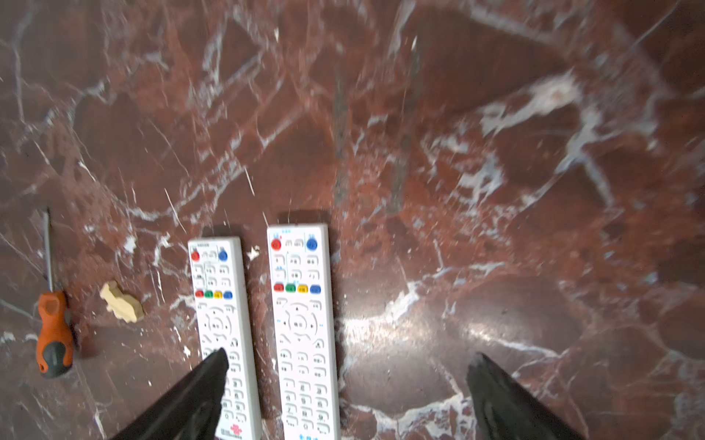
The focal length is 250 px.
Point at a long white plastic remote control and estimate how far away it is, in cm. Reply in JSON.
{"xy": [216, 254], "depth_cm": 21.6}
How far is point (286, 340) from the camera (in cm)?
20.6
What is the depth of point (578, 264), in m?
0.15
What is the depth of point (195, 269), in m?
0.22
